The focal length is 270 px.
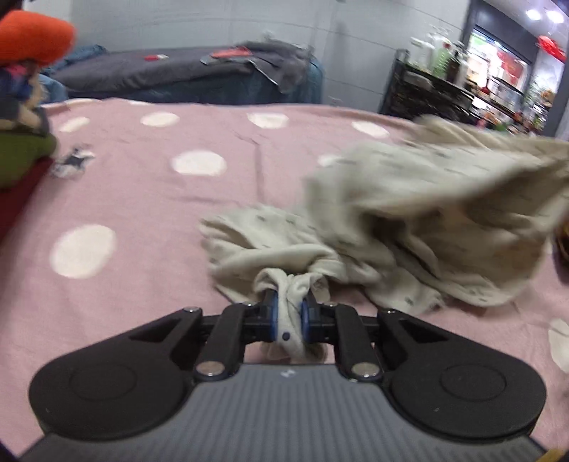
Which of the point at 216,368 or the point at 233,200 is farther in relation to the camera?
the point at 233,200

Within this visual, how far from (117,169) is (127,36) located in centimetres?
187.4

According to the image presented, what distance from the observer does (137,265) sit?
191 mm

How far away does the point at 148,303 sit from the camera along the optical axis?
0.551ft

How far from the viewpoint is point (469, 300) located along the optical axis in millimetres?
181

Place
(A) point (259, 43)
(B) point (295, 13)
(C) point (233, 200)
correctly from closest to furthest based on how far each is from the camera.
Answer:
(C) point (233, 200) → (A) point (259, 43) → (B) point (295, 13)

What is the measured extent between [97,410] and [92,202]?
10.65 inches

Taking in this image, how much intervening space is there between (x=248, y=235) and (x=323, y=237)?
0.176 ft

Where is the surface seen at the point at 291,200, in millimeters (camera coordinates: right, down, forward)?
(5, -29, 280)

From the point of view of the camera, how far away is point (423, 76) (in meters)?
0.821

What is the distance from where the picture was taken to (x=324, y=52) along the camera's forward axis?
1.217m

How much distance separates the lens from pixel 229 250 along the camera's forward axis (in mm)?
186

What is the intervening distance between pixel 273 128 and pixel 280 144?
5.7 centimetres

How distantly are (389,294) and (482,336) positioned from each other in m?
0.101

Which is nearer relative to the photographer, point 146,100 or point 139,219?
point 139,219

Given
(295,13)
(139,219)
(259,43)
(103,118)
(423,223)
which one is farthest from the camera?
(295,13)

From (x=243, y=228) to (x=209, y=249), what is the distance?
4.3 centimetres

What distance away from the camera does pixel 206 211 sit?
253mm

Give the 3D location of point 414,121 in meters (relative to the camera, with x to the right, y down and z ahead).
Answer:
(0.541, -0.453, 0.961)

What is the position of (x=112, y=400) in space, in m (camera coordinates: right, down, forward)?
(-0.039, 0.038, 0.039)

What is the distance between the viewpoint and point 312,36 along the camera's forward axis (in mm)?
1165

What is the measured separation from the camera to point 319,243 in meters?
0.178

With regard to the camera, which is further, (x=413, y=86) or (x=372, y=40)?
(x=372, y=40)
